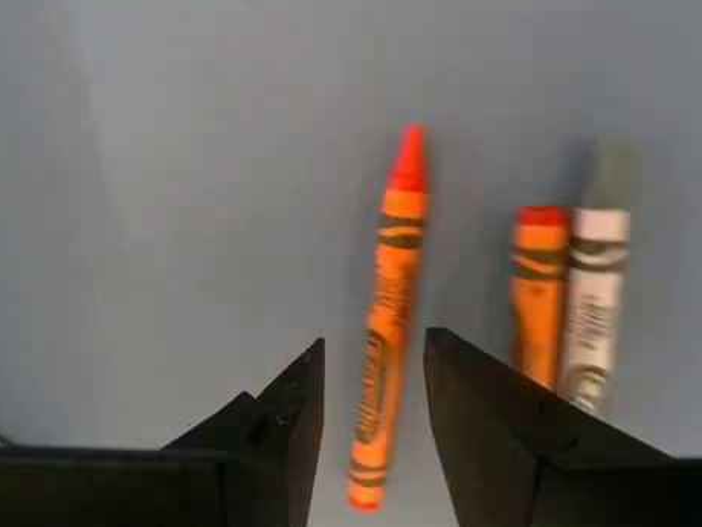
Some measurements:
Query: what is distance between point (695, 413) and point (98, 48)
I need it in centimetres. No need to be exact.
Result: Approximately 16 cm
Query: Point (576, 210): less than 22 cm from camera? Write 1 for yes and 0 for no.
Result: 1
Query: Find the distance between point (695, 413) and the camera. I need it in centimetres. No need to be exact.
Result: Approximately 11 cm
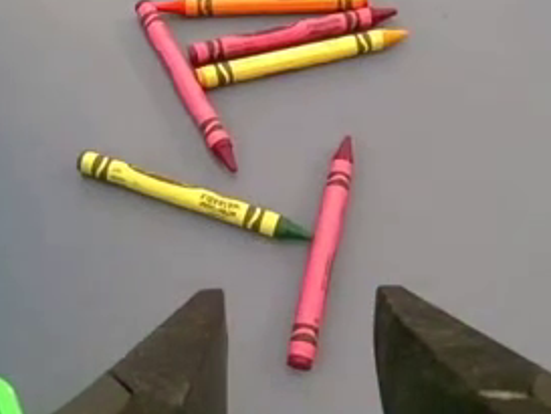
Query: what is distance between point (469, 89) and point (372, 267)
I need it in centimetres. No need to be exact.
Result: Approximately 9 cm
Query: Point (428, 35): less than 64 cm from camera? Write 1 for yes and 0 for no.
Result: 1
Query: Find the distance between point (144, 215) and the camera. I need it in centimetres. No need to be exact.
Result: Approximately 24 cm
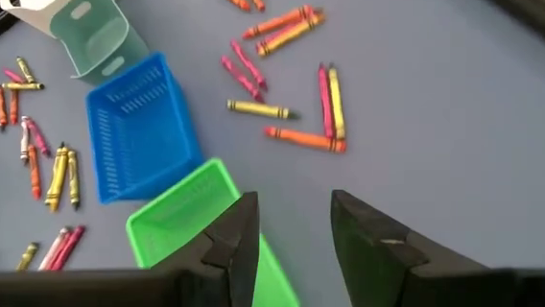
Query: what is distance between point (533, 54) and point (47, 87)
I need it in centimetres. No need to be exact.
Result: Approximately 64 cm
Query: Point (453, 222): less than 50 cm from camera? Write 1 for yes and 0 for no.
Result: 1
Query: Find the distance between point (533, 54) and the camera. I need it in centimetres. No need to be exact.
Result: Approximately 29 cm
